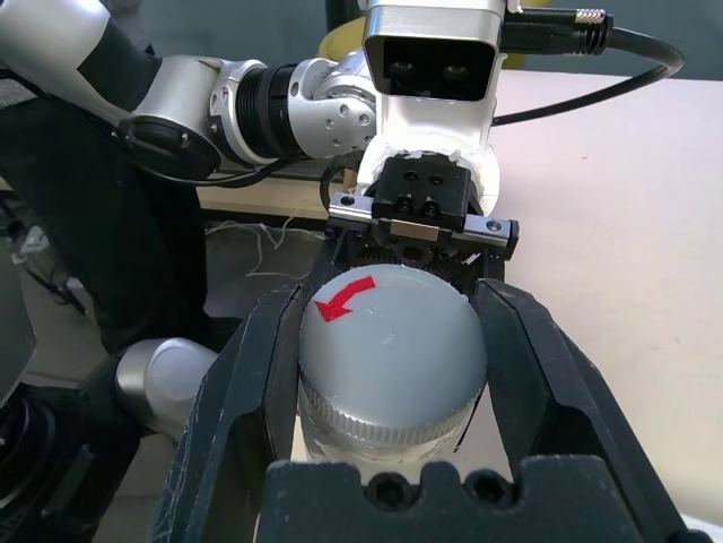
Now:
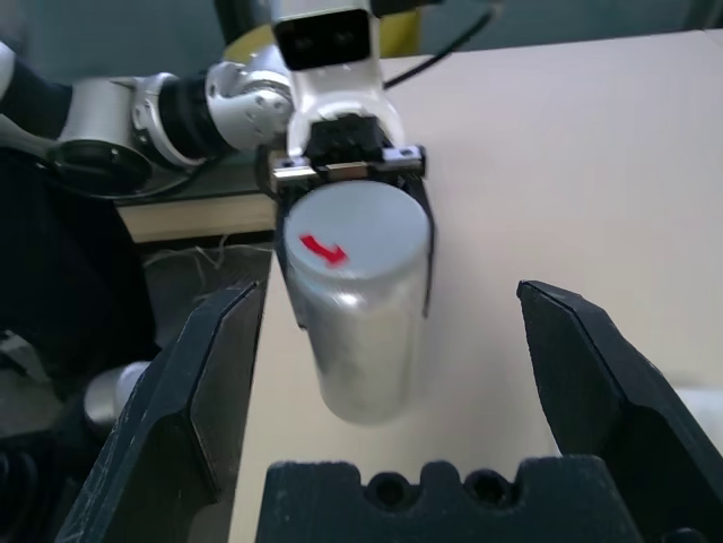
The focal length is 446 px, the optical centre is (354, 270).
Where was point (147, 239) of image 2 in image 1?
[214, 207]
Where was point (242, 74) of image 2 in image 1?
[332, 74]
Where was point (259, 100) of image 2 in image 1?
[343, 108]
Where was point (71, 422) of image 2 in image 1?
[102, 385]
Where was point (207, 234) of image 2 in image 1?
[273, 213]
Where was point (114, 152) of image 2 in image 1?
[185, 136]
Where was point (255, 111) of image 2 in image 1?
[337, 120]
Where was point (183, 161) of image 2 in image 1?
[252, 157]
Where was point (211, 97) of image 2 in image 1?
[292, 96]
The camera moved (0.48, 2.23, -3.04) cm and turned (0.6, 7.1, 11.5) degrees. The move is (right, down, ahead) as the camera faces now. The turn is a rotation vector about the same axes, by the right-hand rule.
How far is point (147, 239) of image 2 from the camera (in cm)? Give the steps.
Match in image 1: (214, 207)
Lens distortion: small
Corrected for the turn = (214, 207) rotated by (-0.6, -7.1, -11.5) degrees = (141, 245)
Shift in x = 141 - 147 = -6 px, too small to triangulate
Depth by eye ≈ 145.4 cm
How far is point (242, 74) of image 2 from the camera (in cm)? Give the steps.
Match in image 1: (332, 74)
Lens distortion: small
Corrected for the turn = (332, 74) rotated by (-0.6, -7.1, -11.5) degrees = (238, 90)
Shift in y = 90 - 74 = 16 px
Pixels from centre = 90 - 270 = -180 px
Depth = (focal length × move down - pixels from centre × move ahead) / shift = (446 × 2.23 - (-180) × (-3.04)) / 16 = (994.58 - 547.2) / 16 = 447.38 / 16 = 28.0 cm
